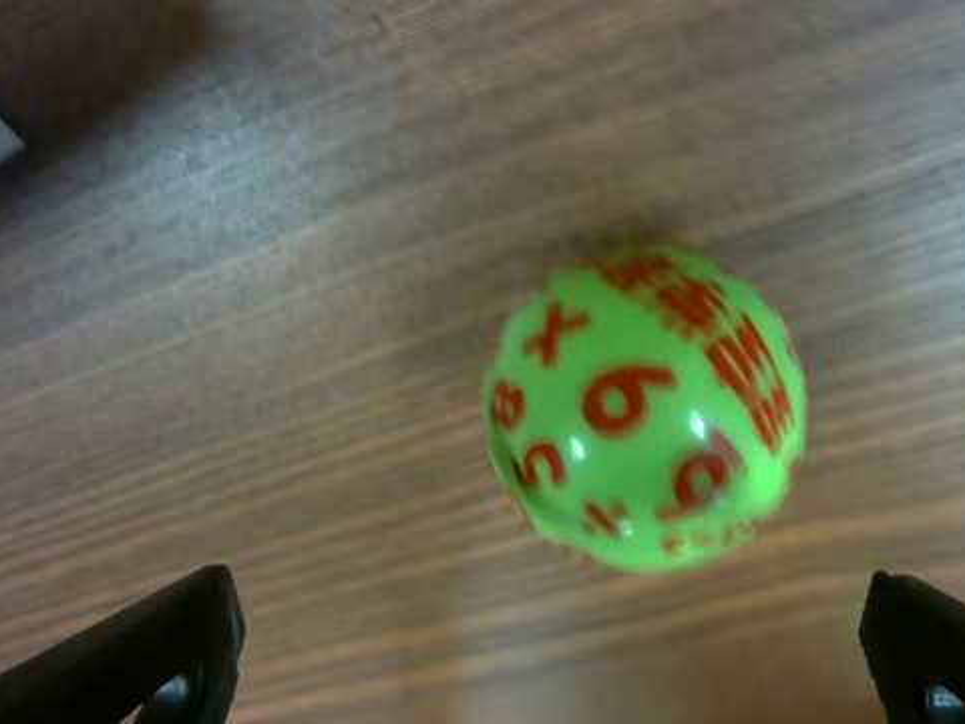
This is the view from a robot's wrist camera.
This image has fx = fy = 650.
Question: From the wrist camera view, how far is the green ball from the fingertips, in inches?
Answer: 1.3 inches

